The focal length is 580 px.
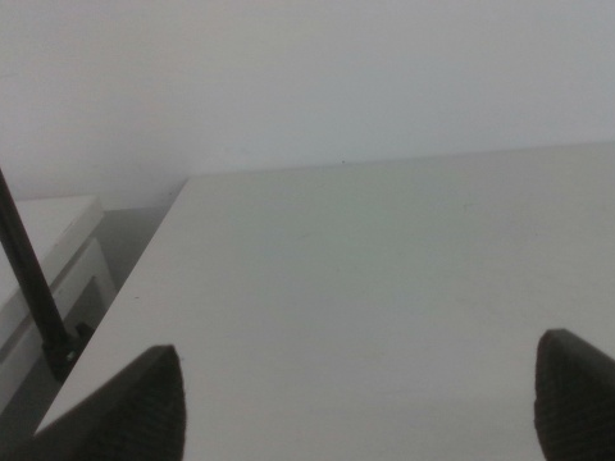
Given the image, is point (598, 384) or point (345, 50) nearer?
point (598, 384)

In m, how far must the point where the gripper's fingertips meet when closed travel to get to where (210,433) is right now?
0.23

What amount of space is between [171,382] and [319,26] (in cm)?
52.7

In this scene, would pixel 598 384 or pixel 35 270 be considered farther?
pixel 35 270

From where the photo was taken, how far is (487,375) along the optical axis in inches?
13.28

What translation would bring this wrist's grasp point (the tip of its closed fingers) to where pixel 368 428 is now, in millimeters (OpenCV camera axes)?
(21, 76, 195)

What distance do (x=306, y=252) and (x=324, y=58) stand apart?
22.3cm

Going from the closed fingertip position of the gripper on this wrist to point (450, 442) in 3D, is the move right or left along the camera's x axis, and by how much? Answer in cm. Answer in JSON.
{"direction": "right", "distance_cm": 6.3}

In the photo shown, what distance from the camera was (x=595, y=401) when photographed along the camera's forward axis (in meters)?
0.09

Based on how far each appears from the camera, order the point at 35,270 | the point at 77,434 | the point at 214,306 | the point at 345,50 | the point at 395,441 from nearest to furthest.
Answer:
the point at 77,434 → the point at 395,441 → the point at 214,306 → the point at 35,270 → the point at 345,50

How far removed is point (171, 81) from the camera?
0.62 metres

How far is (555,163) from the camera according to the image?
59.3 cm

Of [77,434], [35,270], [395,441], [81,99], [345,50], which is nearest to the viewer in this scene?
[77,434]

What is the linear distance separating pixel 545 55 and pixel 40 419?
0.58 meters

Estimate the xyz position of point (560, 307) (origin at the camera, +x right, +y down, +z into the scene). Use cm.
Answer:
(17.0, 5.2, 38.2)

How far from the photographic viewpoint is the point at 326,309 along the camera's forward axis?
0.42 metres

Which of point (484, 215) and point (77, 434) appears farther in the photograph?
point (484, 215)

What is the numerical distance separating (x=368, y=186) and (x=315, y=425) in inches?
12.68

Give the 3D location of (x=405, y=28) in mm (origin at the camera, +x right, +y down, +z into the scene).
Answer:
(98, -202, 577)

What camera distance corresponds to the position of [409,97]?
2.004ft

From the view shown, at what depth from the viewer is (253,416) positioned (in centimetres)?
33.5

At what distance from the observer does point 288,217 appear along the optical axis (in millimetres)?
558

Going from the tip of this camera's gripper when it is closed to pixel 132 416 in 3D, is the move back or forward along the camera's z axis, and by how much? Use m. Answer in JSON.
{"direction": "back", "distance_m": 0.024}

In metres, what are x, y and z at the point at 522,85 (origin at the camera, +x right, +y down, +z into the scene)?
(0.224, -0.152, 0.596)

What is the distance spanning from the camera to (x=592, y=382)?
92 mm

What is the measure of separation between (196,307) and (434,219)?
22.2 centimetres

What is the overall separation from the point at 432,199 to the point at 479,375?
245 mm
